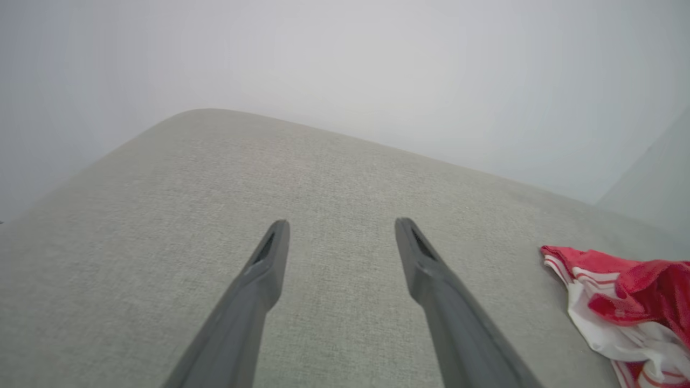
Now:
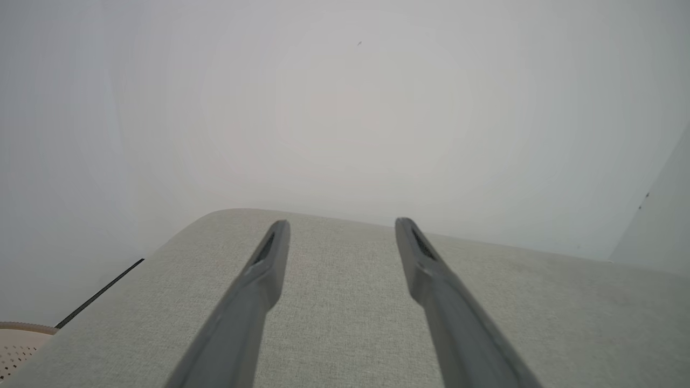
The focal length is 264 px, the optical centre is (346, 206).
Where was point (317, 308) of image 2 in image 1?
[310, 213]
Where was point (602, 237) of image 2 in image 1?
[594, 184]
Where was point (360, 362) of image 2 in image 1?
[356, 267]
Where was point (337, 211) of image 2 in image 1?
[331, 127]
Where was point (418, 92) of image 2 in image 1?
out of view
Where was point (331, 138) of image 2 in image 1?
[333, 35]
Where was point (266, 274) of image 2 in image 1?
on the gripper
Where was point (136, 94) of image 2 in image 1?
out of view
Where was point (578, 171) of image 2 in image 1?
[592, 110]
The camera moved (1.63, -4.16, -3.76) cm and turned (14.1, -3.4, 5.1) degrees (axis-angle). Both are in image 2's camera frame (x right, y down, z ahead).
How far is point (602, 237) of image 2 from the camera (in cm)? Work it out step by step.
In image 1: (594, 184)
Lens distortion: too large to triangulate
Depth by eye ≈ 69.8 cm
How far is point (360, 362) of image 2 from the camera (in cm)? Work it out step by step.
In image 1: (356, 267)
Lens distortion: small
With the camera's turn undone = (356, 267) rotated by (-14.1, 3.4, -5.1) degrees = (383, 340)
Disparity in x = 383 - 360 = 23 px
Pixels from centre = 383 - 346 = 37 px
Depth = (focal length · move right - pixels from centre · move ahead) / disparity = (264 · 1.63 - 37 · (-3.76)) / 23 = (430.32 - (-139.12)) / 23 = 569.44 / 23 = 24.8 cm
